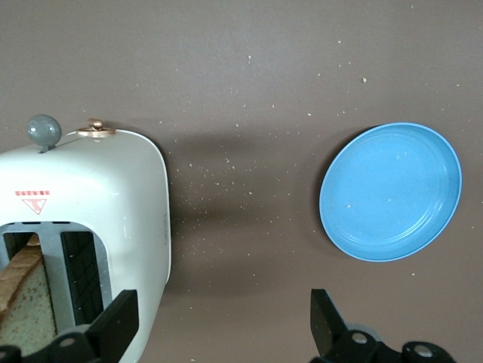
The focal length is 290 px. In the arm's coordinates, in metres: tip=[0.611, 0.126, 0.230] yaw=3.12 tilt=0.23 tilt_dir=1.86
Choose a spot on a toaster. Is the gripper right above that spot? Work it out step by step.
Toaster: at (83, 219)
Where the gripper would land: (222, 178)
Offset right in the image ≈ -0.106 m
Offset up in the image ≈ 0.019 m (as if seen from straight overhead; perspective puts the point's pixel below the landing spot)
Image right, in the arm's axes = (cos(yaw), sin(yaw)) = (cos(3.12), sin(3.12)) = (-1.000, 0.022)
Image up, in the arm's axes = (-sin(yaw), cos(yaw)) = (-0.022, -1.000)
Move = offset right × image right + offset up × image up = -0.106 × (-1.000, 0.022) + 0.019 × (-0.022, -1.000) = (0.106, -0.021) m
Goal = tip + move = (0.611, 0.126) + (0.106, -0.021) = (0.717, 0.105) m
Distance to move = √(0.106² + (-0.021)²) = 0.108 m
Lined up (within 0.02 m)? 0.108 ≥ 0.02, so no
